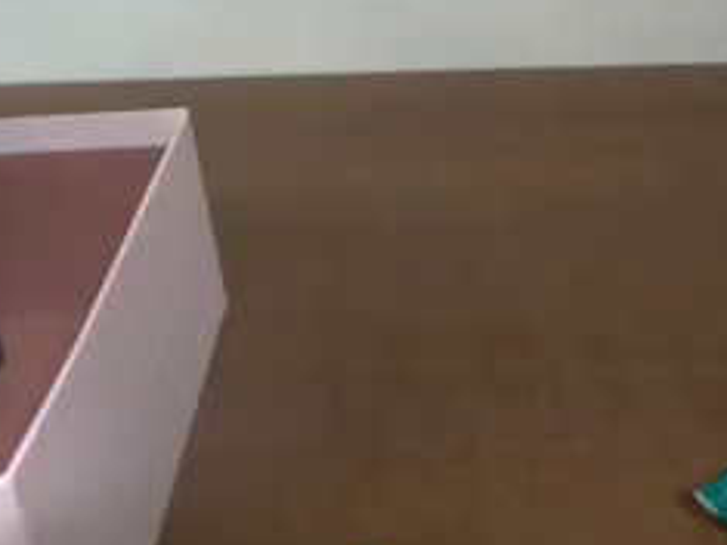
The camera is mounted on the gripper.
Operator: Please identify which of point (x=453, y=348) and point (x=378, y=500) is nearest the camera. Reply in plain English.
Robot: Point (x=378, y=500) is the nearer one.
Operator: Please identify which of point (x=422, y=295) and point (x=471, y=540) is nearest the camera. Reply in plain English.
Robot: Point (x=471, y=540) is the nearer one.
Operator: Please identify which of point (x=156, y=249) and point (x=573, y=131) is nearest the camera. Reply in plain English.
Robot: Point (x=156, y=249) is the nearer one.
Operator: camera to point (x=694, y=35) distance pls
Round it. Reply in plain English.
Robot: Maybe 59 cm.
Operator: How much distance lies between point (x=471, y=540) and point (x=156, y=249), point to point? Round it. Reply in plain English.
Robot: Best guess: 14 cm.
